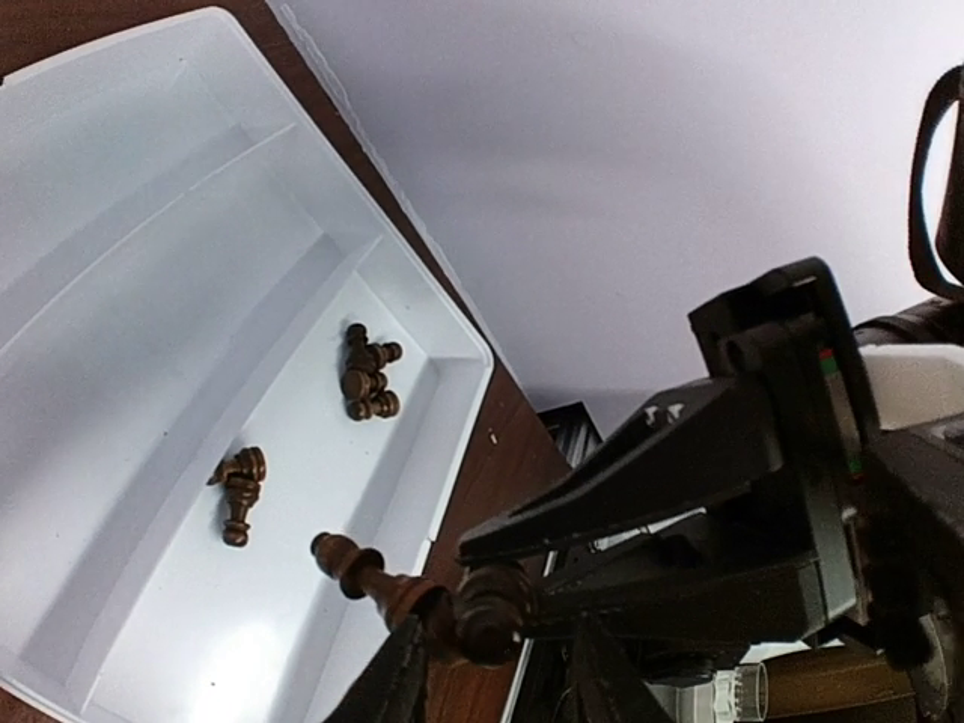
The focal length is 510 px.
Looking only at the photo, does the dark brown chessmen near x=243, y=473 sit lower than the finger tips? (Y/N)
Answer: N.
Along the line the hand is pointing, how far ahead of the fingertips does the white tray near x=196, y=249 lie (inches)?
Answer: 5.6
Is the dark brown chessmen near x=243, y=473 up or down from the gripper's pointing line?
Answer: down
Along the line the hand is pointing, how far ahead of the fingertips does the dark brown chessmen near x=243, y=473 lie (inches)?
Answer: 3.5
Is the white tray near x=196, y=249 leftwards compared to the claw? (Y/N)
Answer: Y.
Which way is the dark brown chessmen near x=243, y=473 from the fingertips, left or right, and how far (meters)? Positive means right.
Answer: -0.104
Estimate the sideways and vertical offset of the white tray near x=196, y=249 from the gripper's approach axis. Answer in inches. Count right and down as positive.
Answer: [-5.5, -2.2]
